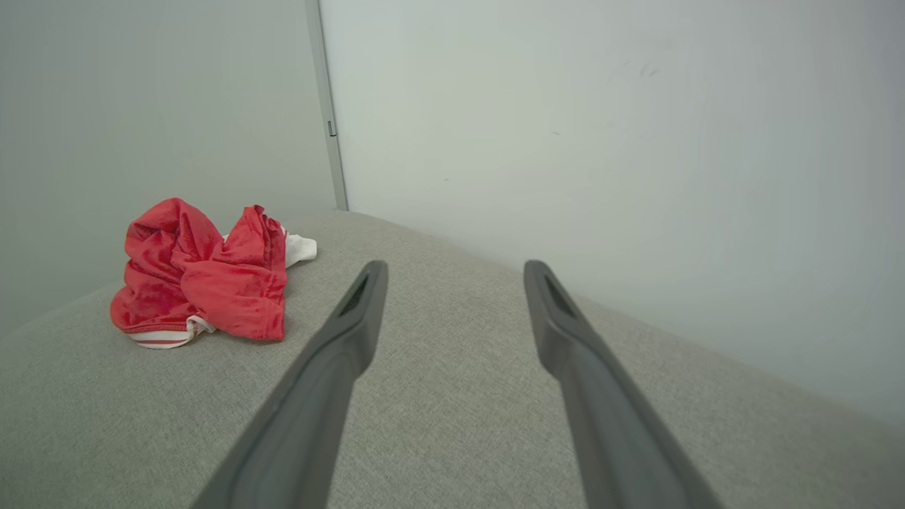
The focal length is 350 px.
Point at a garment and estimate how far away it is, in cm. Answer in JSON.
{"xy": [206, 278], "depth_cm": 33.6}
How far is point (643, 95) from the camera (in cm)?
43.4
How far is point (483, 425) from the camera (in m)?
0.26
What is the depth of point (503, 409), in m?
0.27
